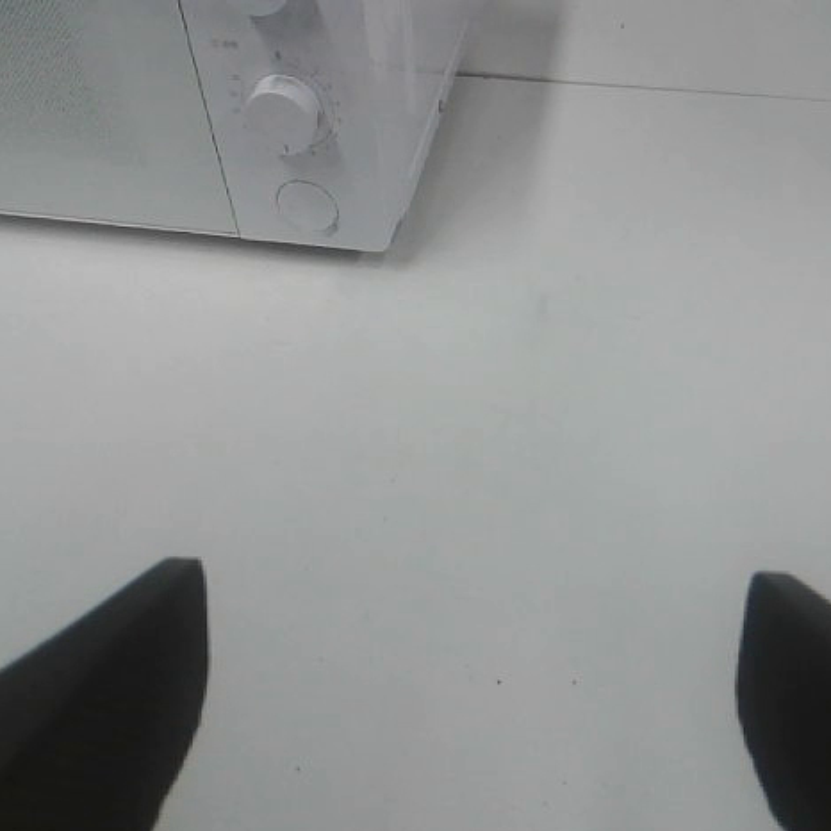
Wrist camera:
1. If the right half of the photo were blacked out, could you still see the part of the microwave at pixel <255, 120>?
Yes
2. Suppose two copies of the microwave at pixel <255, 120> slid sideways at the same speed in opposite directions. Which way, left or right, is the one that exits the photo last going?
Right
